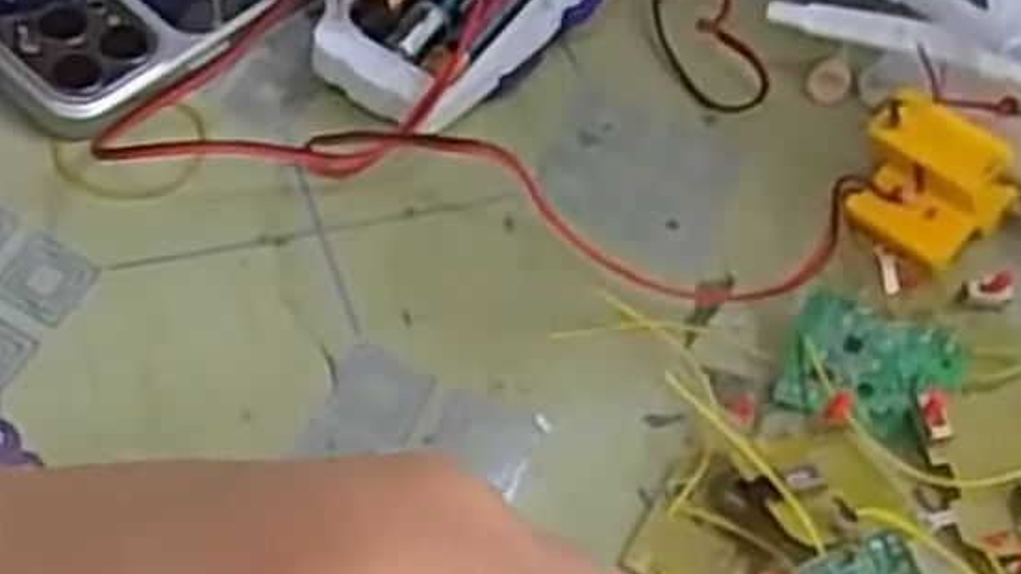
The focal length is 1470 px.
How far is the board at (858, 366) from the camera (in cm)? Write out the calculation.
Edge pixels: (788, 330), (961, 385)
True span ≈ 4.7 cm
Apparent span = √((961 - 788)² + (385 - 330)²) = 182 px
Distance = focal length × true span / apparent span = 1470 × 4.7 / 182 = 38.0 cm
